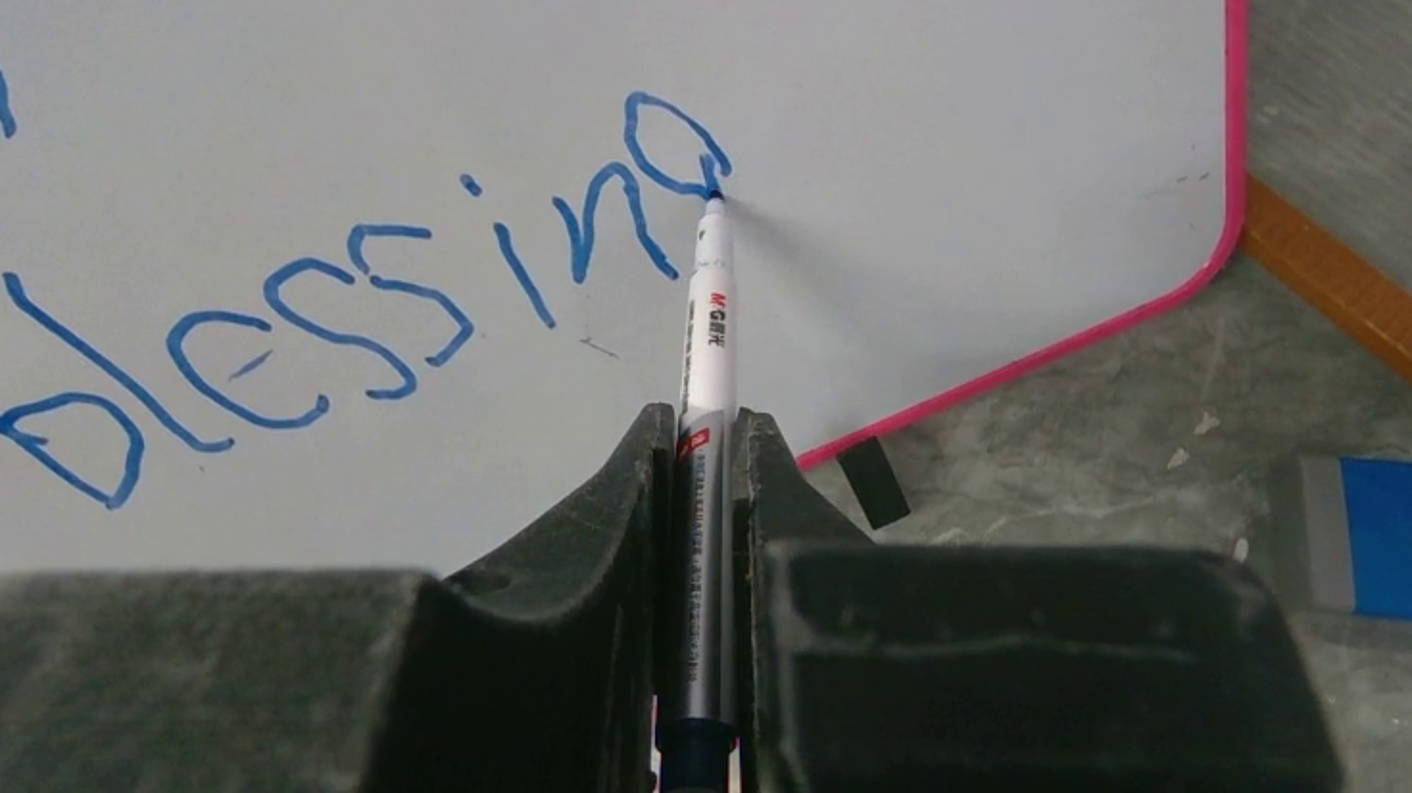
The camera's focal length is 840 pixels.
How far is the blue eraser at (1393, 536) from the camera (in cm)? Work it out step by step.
Actual size ≈ 4.3 cm
Edge pixels: (1385, 617), (1401, 461)
Size in pixels = √((1401 - 1385)² + (617 - 461)²) = 157 px
Distance = focal length · actual size / size in pixels = 840 · 4.3 / 157 = 23.0 cm
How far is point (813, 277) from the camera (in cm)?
21.9
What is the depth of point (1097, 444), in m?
0.27
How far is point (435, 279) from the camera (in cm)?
20.1
